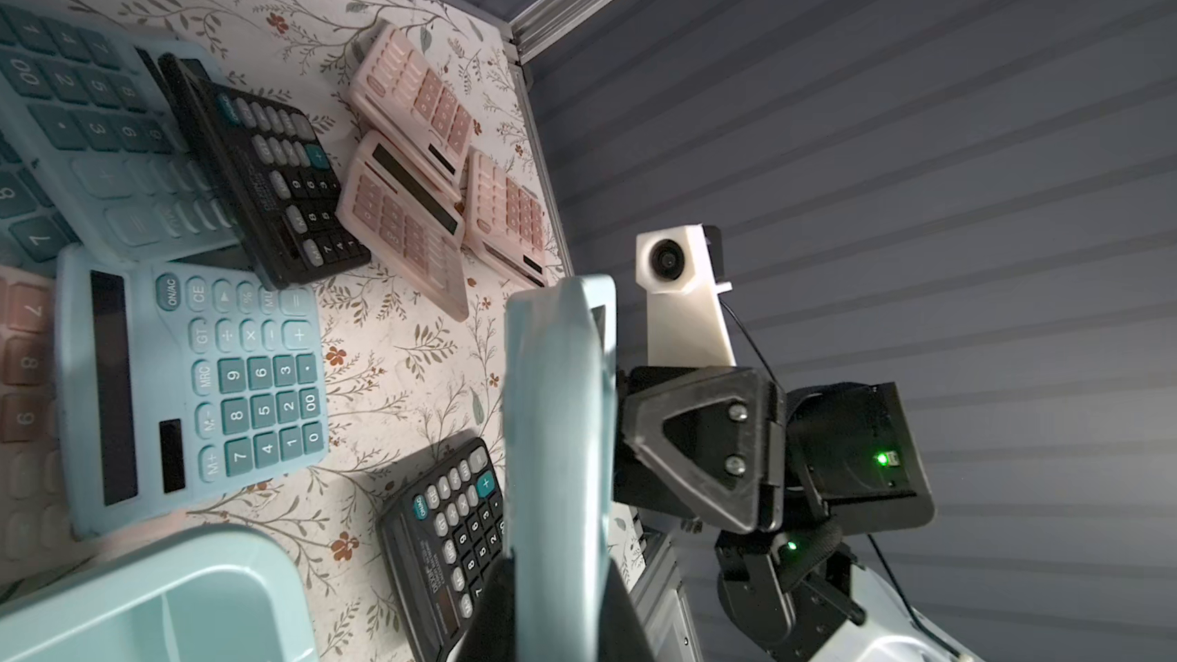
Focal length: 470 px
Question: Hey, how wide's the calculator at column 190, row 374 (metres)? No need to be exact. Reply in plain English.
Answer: Just about 0.14 metres.

